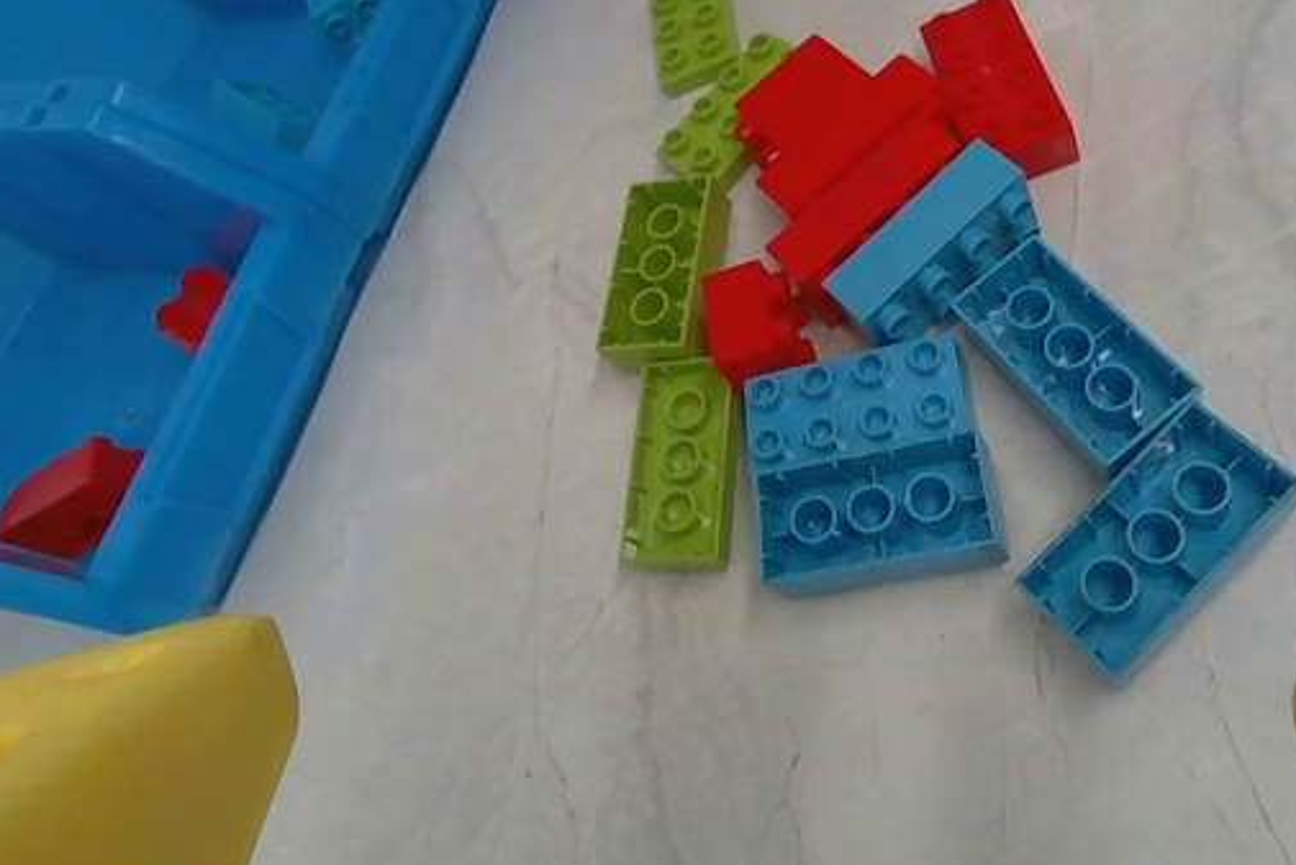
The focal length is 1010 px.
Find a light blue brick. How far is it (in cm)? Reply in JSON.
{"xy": [873, 463], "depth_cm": 27.4}
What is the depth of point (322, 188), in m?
0.365
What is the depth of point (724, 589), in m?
0.293
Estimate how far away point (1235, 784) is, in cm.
22.7
